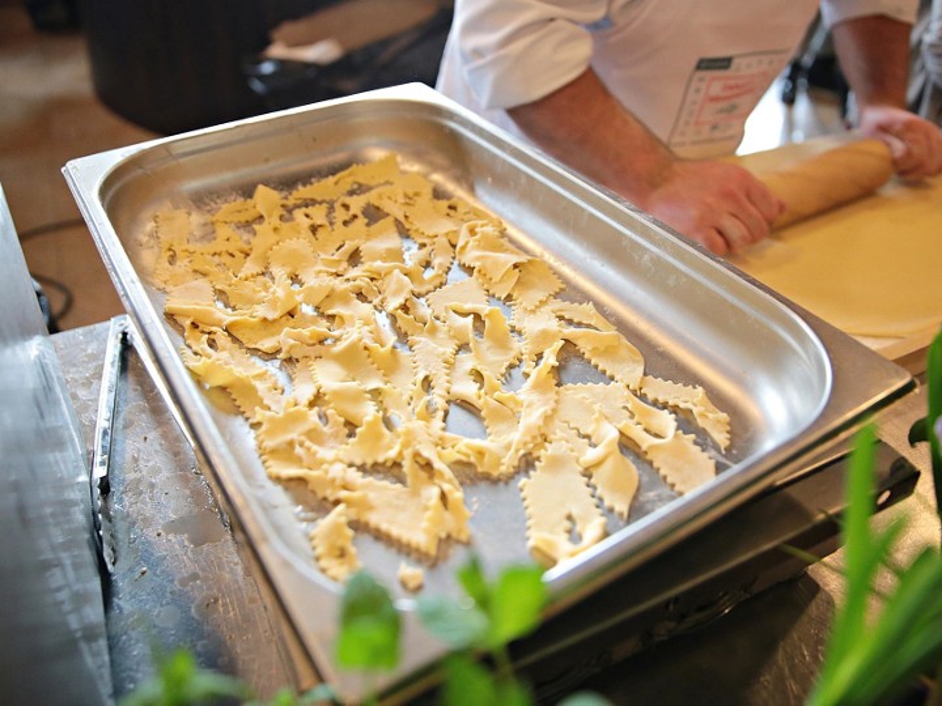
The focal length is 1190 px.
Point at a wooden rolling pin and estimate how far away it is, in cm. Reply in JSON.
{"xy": [828, 179], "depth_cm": 118.2}
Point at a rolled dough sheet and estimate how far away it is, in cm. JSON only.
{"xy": [881, 255], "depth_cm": 115.1}
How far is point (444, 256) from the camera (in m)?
0.989
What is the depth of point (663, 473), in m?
0.803
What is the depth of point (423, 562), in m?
0.750
